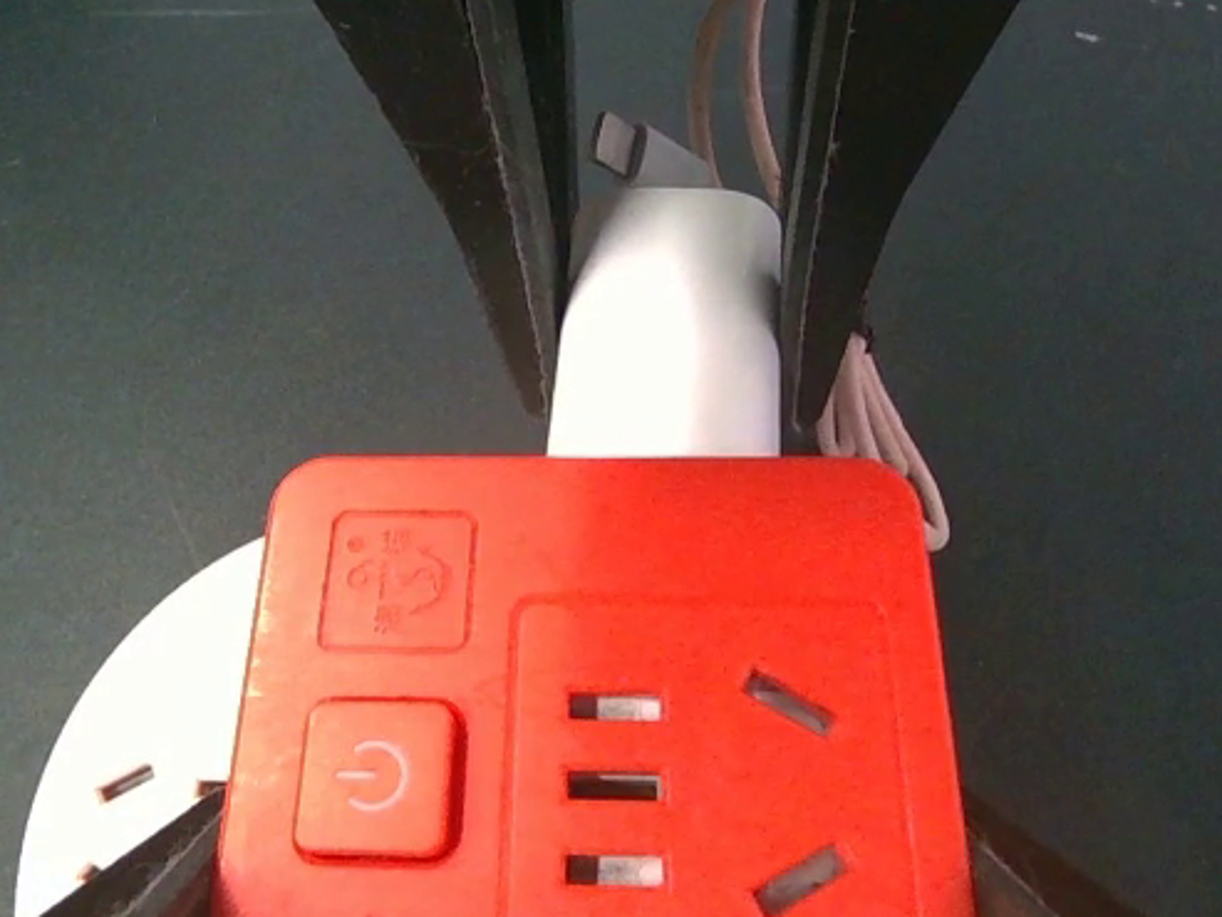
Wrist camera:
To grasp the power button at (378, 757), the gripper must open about 1cm.
